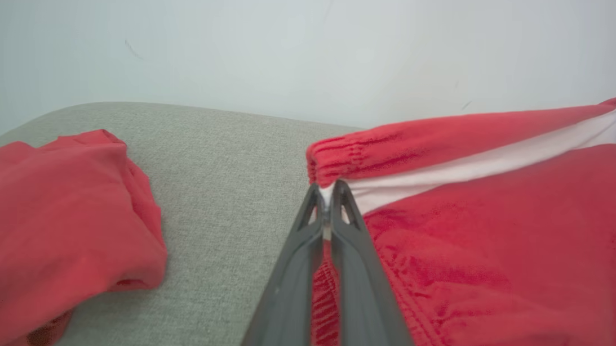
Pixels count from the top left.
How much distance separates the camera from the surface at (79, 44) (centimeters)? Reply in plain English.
In camera coordinates, the surface at (79, 44) has a depth of 47.6 cm.
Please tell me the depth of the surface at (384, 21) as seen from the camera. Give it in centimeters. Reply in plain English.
The surface at (384, 21) has a depth from the camera of 43.7 cm.
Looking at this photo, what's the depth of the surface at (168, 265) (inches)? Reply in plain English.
The surface at (168, 265) has a depth from the camera of 6.2 in.
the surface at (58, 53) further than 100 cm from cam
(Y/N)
N
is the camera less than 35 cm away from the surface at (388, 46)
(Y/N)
N
